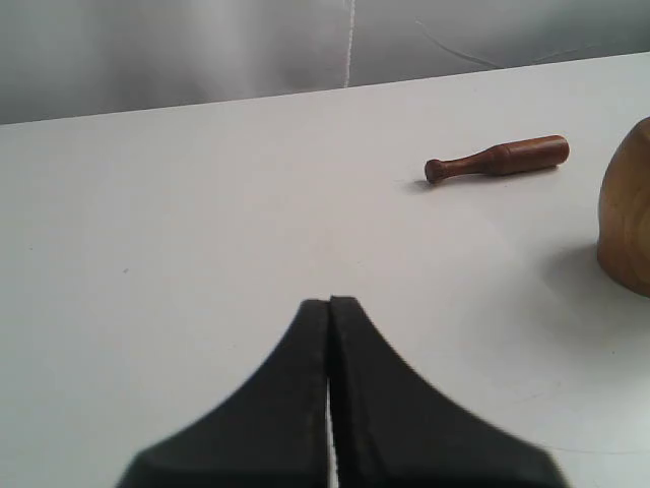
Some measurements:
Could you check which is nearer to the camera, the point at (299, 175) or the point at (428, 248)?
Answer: point at (428, 248)
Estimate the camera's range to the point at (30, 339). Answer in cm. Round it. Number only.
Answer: 40
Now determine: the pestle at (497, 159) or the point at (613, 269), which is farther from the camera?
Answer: pestle at (497, 159)
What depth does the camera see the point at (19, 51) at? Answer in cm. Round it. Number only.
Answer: 62
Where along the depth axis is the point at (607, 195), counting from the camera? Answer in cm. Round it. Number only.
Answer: 34
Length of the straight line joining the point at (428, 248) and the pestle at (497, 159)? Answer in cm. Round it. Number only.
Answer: 11
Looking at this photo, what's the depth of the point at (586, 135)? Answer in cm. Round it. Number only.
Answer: 51
